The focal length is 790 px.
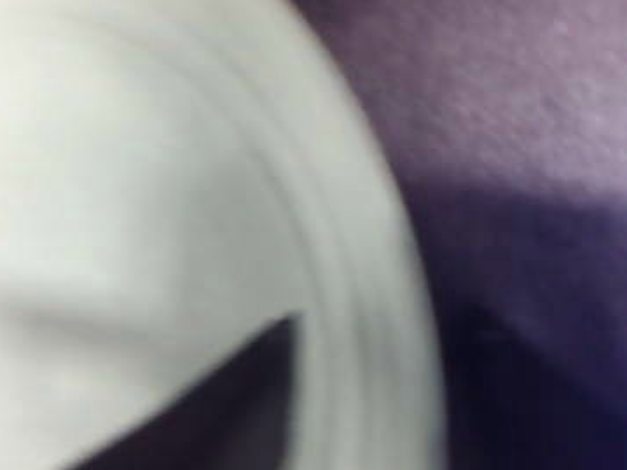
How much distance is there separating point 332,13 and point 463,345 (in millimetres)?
61

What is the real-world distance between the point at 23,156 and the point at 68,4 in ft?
0.11

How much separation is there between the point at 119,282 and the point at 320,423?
0.167 ft

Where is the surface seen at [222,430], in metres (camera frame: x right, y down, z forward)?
(-0.011, 0.025, 0.105)

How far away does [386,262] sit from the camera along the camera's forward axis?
0.425 ft

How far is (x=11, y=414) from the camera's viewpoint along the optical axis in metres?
0.18

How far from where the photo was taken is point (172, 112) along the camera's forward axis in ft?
0.49

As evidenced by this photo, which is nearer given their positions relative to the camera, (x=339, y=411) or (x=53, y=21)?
(x=339, y=411)

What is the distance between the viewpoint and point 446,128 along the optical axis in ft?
0.43

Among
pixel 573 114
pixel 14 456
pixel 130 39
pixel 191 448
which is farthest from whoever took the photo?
pixel 14 456

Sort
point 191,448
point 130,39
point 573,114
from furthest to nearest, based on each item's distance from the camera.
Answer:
point 130,39 → point 573,114 → point 191,448

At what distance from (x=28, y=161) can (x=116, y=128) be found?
0.02 metres

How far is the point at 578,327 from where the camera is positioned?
12.4cm

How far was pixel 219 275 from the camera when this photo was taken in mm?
151

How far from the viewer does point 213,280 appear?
0.15 meters

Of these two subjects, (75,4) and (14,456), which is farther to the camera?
(14,456)

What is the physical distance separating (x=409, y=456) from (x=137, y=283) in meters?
0.06

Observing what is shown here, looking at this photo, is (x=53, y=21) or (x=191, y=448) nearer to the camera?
(x=191, y=448)

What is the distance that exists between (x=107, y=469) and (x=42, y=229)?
0.09 meters

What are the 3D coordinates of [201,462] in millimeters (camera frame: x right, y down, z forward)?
(-13, 27, 99)

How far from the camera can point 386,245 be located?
0.13 m

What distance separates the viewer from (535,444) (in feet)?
0.35

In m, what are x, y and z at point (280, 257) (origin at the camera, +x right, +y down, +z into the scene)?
(-0.006, 0.004, 0.144)
